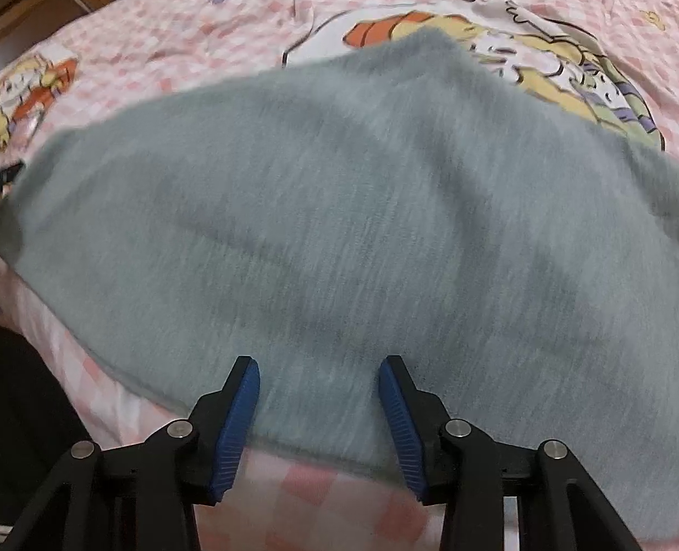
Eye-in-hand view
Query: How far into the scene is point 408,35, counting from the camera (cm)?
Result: 15.4
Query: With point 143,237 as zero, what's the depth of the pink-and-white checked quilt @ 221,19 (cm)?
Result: 18.9
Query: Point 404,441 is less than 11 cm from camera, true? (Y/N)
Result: Y
